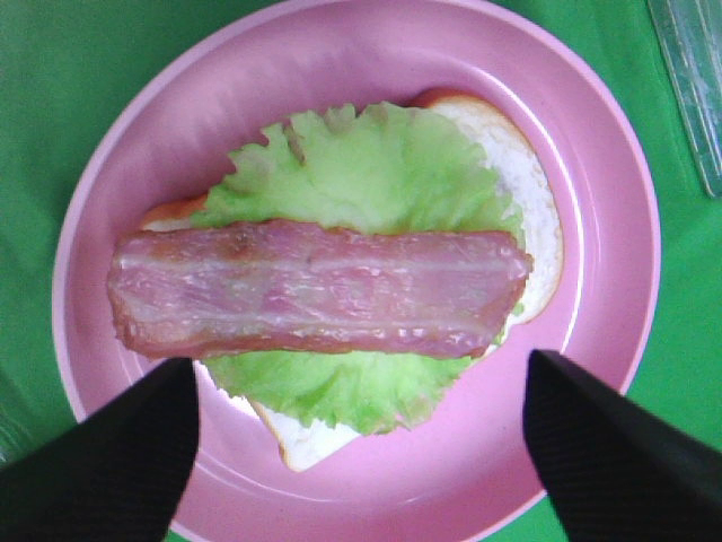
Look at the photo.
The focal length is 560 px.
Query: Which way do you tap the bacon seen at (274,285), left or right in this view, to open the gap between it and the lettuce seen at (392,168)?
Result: left
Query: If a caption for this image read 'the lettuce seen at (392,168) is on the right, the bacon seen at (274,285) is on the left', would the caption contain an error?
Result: no
